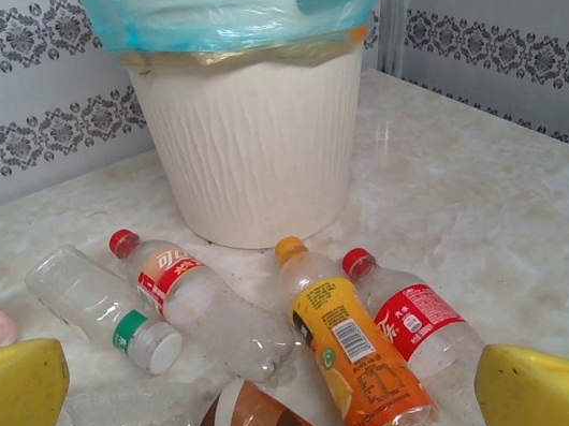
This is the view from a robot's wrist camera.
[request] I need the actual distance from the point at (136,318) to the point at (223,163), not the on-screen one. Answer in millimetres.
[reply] About 162 mm apart.
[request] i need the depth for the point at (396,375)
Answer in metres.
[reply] Approximately 0.284 m.
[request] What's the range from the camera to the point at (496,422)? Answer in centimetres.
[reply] 8.9 cm from the camera.
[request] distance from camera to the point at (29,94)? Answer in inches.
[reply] It's 21.7 in away.
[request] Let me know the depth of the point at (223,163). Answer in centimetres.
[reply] Estimated at 40.9 cm.
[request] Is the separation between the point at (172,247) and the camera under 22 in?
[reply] yes
